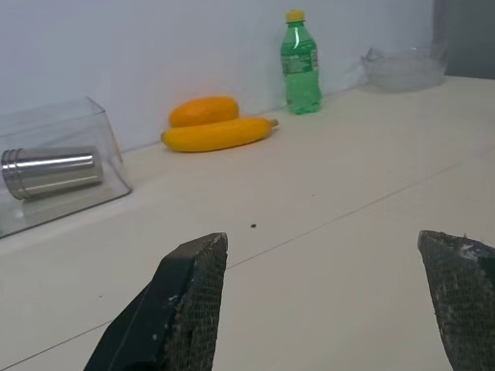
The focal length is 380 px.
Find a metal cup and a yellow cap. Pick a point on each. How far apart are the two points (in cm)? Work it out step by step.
Metal cup: pixel (32, 172), depth ≈ 42.1 cm
Yellow cap: pixel (296, 14), depth ≈ 58.9 cm
Difference in the image plane ≈ 39.8 cm
Depth difference = 58.9 − 42.1 = 16.8 cm
Straight-line distance = √(difference in the image plane² + depth difference²) = √(39.8² + 16.8²) = 43.2 cm
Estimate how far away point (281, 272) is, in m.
0.262
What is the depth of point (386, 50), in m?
0.790
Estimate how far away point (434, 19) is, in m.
0.822
